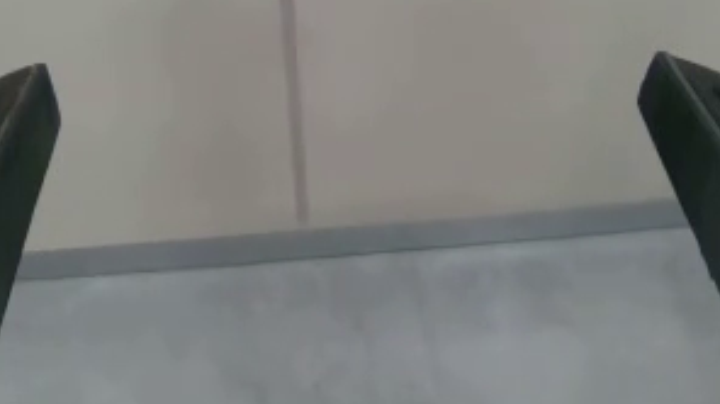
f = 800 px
Q: What distance separates pixel (176, 8) from the camera?
A: about 59.8 cm
Q: Work out how far pixel (405, 358) is from the camera's viewpoint.
A: about 83.5 cm
Q: From the camera's point of view, is pixel (263, 339) or pixel (249, 159) farther away?
A: pixel (263, 339)
